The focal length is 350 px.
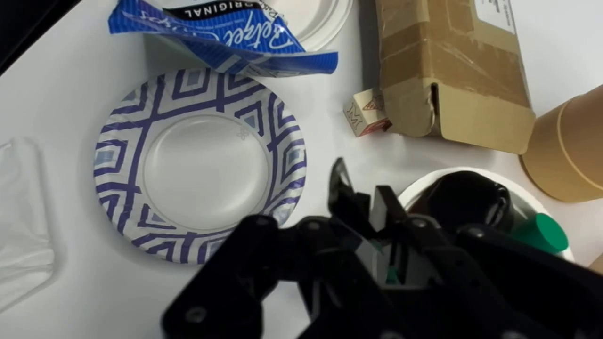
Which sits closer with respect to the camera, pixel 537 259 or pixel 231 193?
pixel 537 259

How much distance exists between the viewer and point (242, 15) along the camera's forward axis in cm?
23.1

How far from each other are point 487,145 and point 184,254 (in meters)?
0.245

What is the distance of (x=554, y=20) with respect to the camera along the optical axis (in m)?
0.414

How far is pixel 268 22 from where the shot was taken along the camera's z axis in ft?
0.759

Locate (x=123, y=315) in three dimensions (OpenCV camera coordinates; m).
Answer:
(-0.127, 0.102, 0.244)

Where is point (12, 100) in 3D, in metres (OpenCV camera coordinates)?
(-0.230, -0.055, 0.273)

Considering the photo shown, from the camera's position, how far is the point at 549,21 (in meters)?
0.411

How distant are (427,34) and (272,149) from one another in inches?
6.02

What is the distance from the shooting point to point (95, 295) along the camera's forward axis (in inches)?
9.62

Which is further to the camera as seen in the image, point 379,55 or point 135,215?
point 379,55

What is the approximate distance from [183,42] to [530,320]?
8.60 inches

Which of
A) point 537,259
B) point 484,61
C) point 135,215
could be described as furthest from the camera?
point 484,61

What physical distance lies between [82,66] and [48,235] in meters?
0.144

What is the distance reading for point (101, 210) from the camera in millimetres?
262

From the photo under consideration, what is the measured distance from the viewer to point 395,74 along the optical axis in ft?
0.900

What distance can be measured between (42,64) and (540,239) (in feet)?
1.373

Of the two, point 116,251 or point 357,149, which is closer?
point 116,251

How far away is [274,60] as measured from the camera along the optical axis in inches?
8.15

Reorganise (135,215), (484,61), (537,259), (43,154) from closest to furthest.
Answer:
(537,259)
(135,215)
(43,154)
(484,61)

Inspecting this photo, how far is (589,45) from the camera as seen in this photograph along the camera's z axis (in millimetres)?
413

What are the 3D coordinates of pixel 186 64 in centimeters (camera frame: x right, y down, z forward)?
(-10.6, -9.5, 31.0)
